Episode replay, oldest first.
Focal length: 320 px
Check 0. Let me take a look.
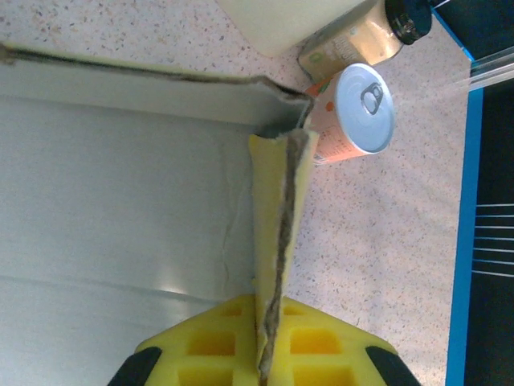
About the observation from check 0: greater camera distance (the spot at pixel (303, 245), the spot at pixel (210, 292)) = the spot at pixel (303, 245)
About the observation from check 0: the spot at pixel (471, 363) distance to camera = 46.7 centimeters
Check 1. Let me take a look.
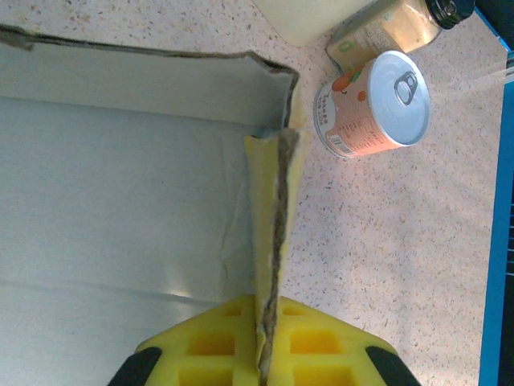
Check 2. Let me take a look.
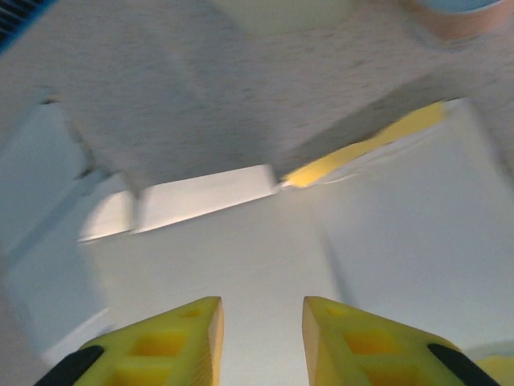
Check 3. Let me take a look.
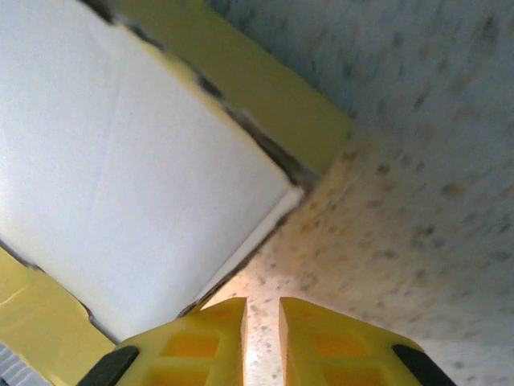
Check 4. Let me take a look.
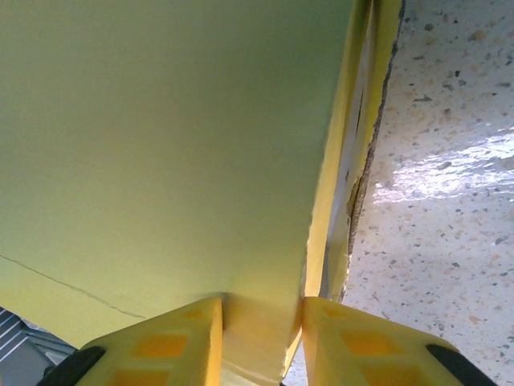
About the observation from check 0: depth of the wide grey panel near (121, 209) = 18.0 centimeters
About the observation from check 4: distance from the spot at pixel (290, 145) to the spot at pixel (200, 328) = 4.9 centimeters
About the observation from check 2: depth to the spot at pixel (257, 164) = 31.5 centimeters
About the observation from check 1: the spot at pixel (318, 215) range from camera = 27.5 centimeters
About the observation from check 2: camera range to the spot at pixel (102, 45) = 39.5 centimeters
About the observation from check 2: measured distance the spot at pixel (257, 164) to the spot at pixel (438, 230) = 17.1 centimeters
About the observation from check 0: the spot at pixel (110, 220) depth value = 18.0 centimeters
